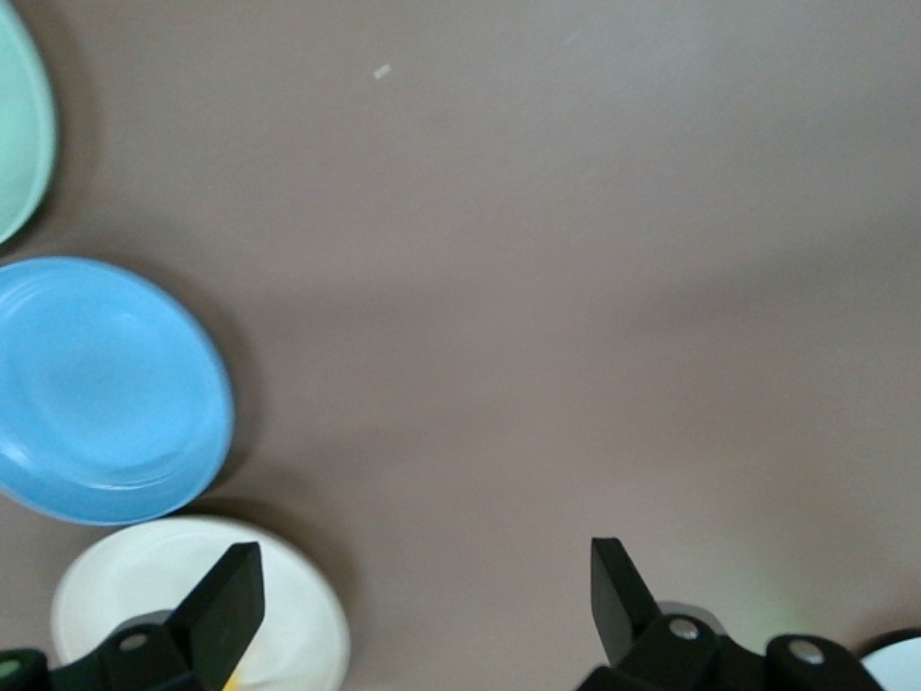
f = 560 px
How far do the arm's fingertips sit from the mint green plate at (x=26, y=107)?
About 37.2 centimeters.
